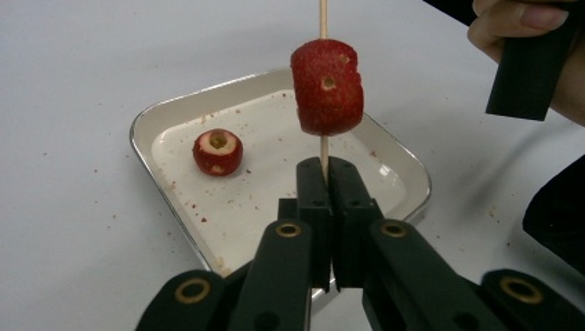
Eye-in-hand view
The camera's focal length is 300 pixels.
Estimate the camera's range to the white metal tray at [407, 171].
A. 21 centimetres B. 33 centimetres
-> A.
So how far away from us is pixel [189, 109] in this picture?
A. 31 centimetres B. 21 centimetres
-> B.
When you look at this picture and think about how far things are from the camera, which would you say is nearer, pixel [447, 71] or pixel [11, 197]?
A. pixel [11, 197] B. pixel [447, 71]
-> A.
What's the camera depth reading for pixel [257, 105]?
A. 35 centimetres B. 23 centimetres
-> B.
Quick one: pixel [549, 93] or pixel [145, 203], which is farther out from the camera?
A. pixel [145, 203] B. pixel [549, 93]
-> A.
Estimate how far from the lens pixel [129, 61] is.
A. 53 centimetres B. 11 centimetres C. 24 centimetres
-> C.
